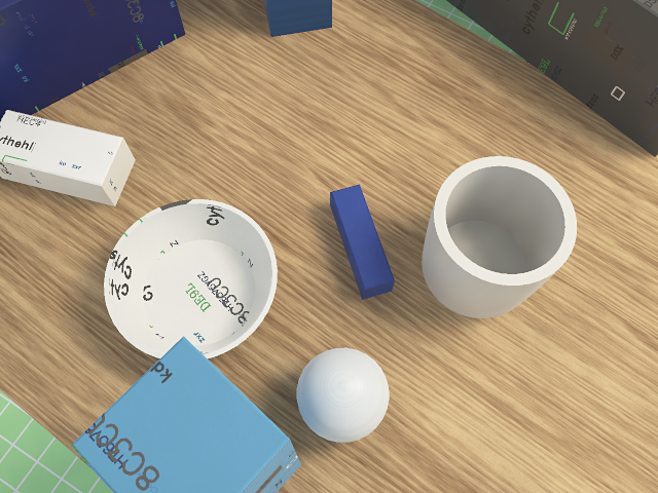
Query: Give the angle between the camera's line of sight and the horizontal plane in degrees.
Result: 68
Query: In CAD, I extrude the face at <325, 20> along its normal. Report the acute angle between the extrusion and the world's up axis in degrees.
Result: 90
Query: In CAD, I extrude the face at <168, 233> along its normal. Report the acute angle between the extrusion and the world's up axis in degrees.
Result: 61
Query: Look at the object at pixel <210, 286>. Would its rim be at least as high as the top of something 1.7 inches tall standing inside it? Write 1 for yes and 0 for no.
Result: 0
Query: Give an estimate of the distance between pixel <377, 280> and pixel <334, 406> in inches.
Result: 2.7
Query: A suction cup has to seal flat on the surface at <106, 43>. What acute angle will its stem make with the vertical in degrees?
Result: 90
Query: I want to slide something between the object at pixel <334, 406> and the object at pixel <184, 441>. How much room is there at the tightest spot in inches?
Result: 0.5
